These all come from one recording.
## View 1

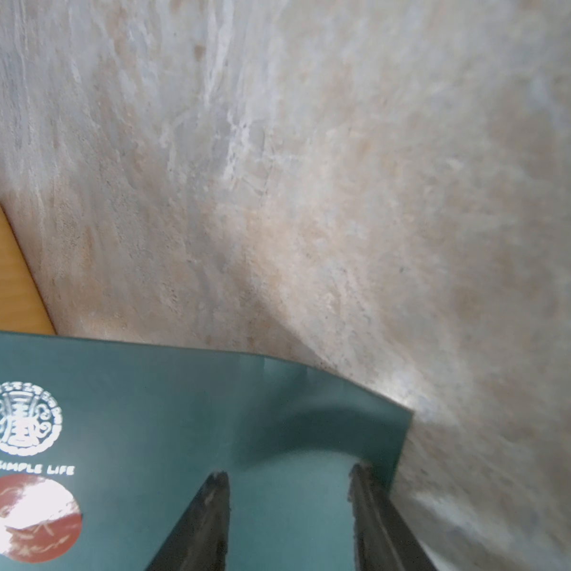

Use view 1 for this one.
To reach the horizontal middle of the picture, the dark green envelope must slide right.
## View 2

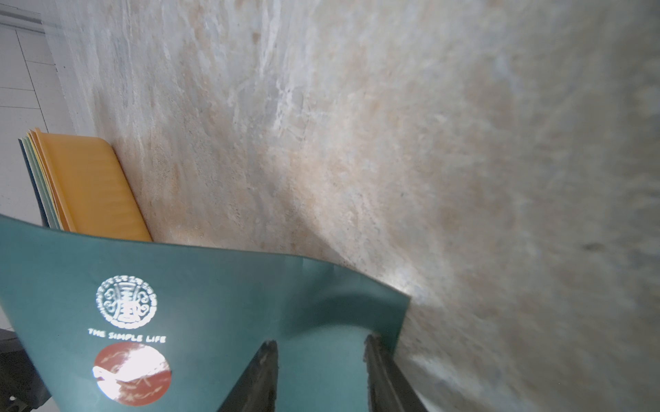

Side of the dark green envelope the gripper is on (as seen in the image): right
